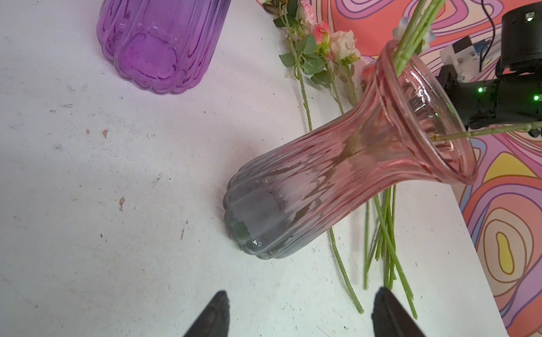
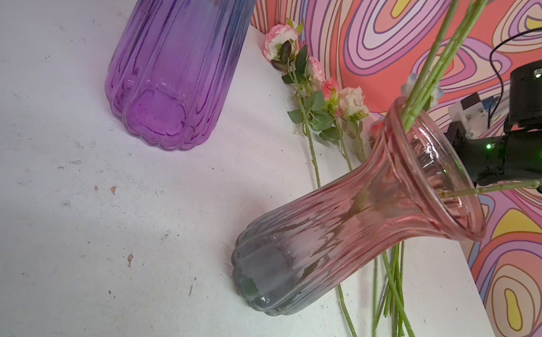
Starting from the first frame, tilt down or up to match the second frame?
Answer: up
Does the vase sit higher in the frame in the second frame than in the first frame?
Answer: no
